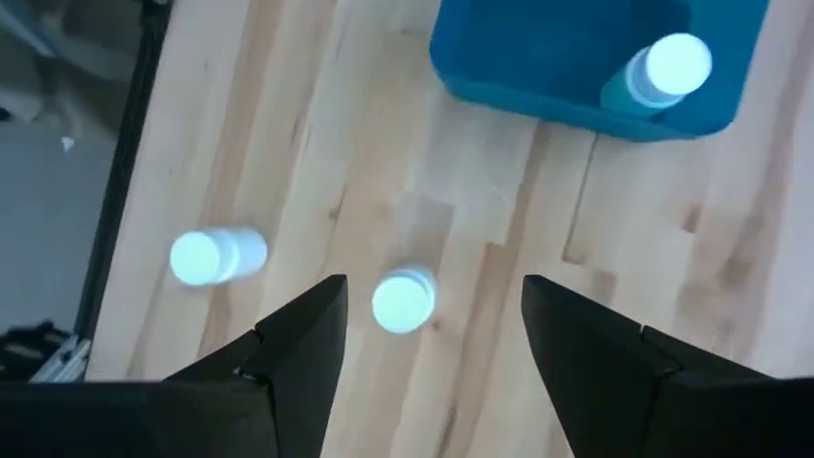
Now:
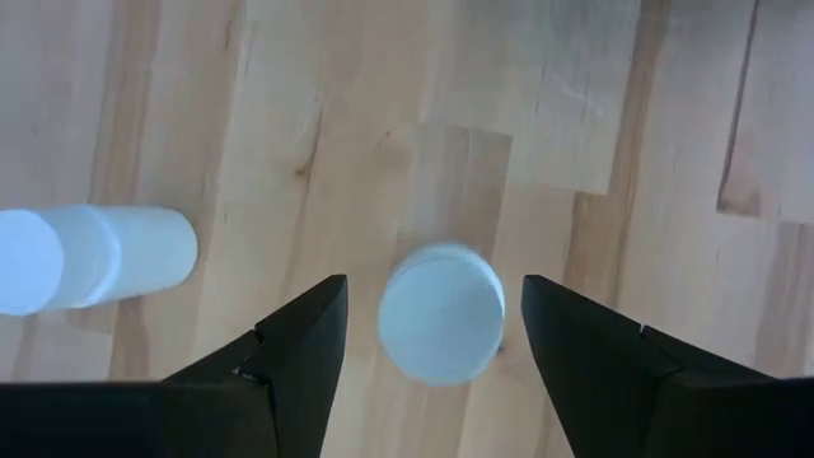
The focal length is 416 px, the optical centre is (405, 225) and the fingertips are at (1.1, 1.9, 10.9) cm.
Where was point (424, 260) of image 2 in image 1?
[399, 274]
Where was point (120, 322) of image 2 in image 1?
[213, 297]
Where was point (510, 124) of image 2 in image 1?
[455, 198]
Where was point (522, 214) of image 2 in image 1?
[456, 252]
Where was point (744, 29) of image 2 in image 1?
[584, 162]
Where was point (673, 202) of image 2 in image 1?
[539, 254]
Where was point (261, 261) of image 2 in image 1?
[304, 265]
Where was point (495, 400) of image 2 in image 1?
[431, 356]
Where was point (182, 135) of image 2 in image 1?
[262, 185]
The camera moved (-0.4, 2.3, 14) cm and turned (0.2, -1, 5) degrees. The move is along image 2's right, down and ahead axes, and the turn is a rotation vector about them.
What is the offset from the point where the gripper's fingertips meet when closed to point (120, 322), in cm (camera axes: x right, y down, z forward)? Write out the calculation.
Same point in image 1: (213, 297)
Lens distortion: small
With the camera's turn undone = (213, 297) rotated by (-0.2, 1, -5) degrees = (229, 314)
Parallax in x = 229 − 120 = 109 px
Pixels from centre = 229 − 405 = -176 px
Depth = (focal length × move right − pixels from centre × move ahead) / parallax = (416 × (-0.4) − (-176) × 14) / 109 = (-166.4 − (-2464)) / 109 = 2297.6 / 109 = 21.1 cm
Right of the camera ≈ -14.7 cm
Down from the camera ≈ 5.0 cm
From the fingertips = (right, down, depth) − fingertips = (-14.7, 5.0, 21.1) − (1.1, 1.9, 10.9) = (-15.8, 3.1, 10.2) cm
Between the fingers? no
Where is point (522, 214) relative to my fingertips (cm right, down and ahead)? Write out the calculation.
Same point in image 1: (456, 252)
Lens distortion: small
With the camera's turn undone = (456, 252) rotated by (-0.2, 1, -5) degrees = (466, 249)
Parallax in x = 466 − 522 = -56 px
Pixels from centre = 466 − 405 = 61 px
Depth = (focal length × move right − pixels from centre × move ahead) / parallax = (416 × (-0.4) − 61 × 14) / (-56) = (-166.4 − 854) / (-56) = -1020.4 / (-56) = 18.2 cm
Right of the camera = (x − centre x) × depth / focal length = (522 − 405) × 18.2 / 416 = 5.1 cm
Down from the camera = (y − centre y) × depth / focal length = (214 − 225) × 18.2 / 416 = -0.5 cm
From the fingertips = (right, down, depth) − fingertips = (5.1, -0.5, 18.2) − (1.1, 1.9, 10.9) = (4.0, -2.4, 7.3) cm
Between the fingers? no
